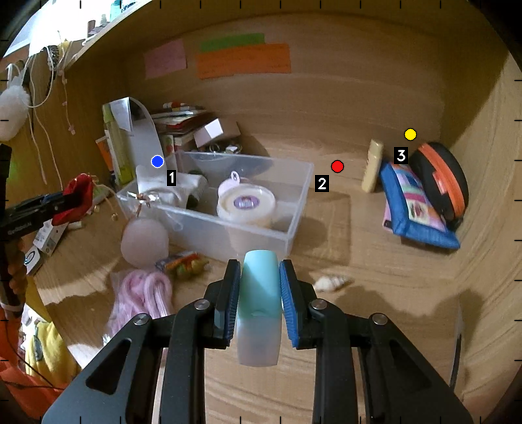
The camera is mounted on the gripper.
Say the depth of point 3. ~27.5 centimeters
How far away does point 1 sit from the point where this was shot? ~37.6 centimeters
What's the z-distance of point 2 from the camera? ~37.8 centimeters
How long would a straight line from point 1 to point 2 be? ~37.6 centimeters
